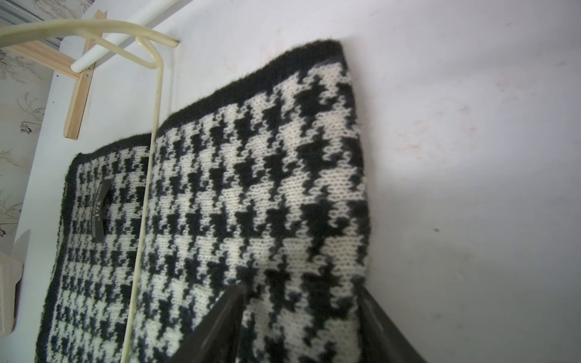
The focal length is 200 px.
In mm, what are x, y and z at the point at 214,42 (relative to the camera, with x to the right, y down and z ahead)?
(-71, -118, 186)

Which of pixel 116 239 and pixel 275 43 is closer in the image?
pixel 275 43

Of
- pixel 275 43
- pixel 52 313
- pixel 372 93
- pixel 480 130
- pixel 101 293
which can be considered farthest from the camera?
pixel 52 313

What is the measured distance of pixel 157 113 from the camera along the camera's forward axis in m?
0.21

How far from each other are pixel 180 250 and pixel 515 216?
0.17 meters

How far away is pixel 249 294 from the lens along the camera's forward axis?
0.10 meters

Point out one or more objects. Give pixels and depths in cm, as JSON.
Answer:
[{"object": "black-and-white houndstooth knitted scarf", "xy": [251, 188], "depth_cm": 10.9}]

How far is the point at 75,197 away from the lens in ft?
0.79

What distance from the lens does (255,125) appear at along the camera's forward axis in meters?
0.11

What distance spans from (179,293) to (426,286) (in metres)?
0.13

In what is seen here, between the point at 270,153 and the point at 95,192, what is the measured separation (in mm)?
222

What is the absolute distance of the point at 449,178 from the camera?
0.09m

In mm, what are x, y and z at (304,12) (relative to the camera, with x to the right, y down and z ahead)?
(8, -107, 139)

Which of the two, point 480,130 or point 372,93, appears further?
point 372,93

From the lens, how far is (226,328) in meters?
0.08

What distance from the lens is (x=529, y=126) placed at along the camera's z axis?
7.8 centimetres

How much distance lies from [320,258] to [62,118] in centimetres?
58.5

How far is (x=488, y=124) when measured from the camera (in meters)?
0.08
